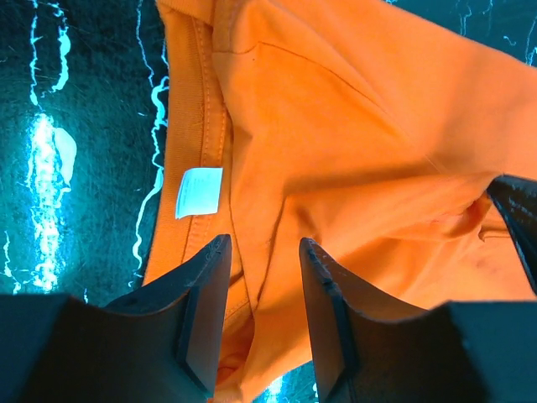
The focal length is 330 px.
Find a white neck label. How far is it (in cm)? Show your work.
Pixel: (200, 191)
Edges: (198, 167), (198, 215)
Size in pixels = 215 − 167 = 48 px
True size ≈ 2.6 cm
Distance from the camera = focal length × true size / size in pixels = 330 × 2.6 / 48 = 17.9 cm
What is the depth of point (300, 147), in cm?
18.9
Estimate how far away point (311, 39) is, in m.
0.15
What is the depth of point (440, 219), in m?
0.23
